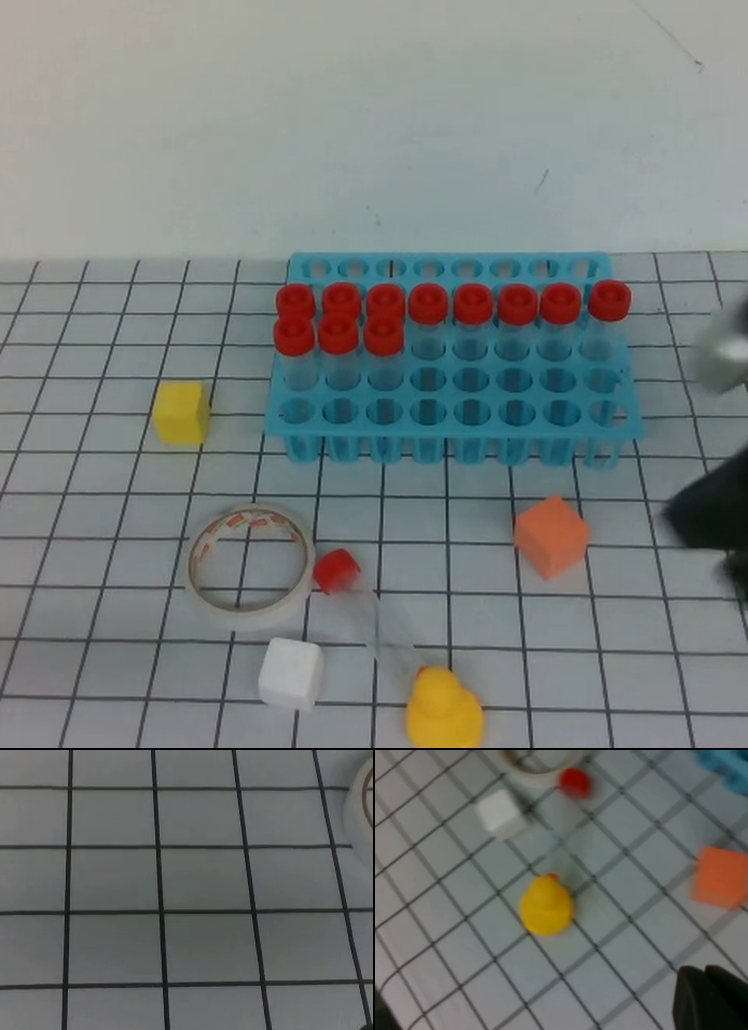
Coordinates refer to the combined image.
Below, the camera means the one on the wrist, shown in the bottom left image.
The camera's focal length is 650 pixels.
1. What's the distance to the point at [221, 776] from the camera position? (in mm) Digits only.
396
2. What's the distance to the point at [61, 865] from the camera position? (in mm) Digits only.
352
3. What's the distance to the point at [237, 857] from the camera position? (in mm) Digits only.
367
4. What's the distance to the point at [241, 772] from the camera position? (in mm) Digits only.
399
